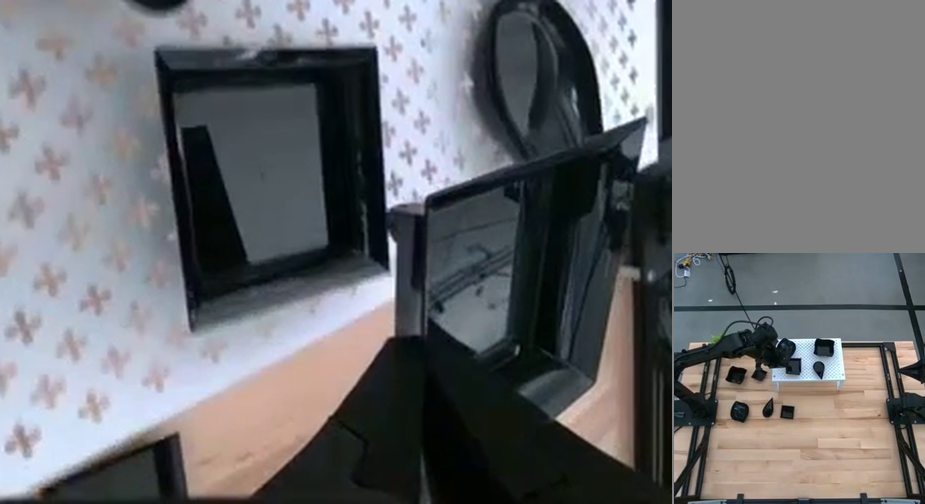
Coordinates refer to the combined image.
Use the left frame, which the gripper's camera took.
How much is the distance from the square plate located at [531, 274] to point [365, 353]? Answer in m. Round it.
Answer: 0.26
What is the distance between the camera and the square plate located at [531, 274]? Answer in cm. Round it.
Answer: 13
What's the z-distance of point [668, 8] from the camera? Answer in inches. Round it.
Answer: 21
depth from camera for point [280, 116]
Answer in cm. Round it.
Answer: 16
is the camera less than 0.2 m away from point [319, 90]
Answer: yes
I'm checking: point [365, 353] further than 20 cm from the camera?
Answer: yes
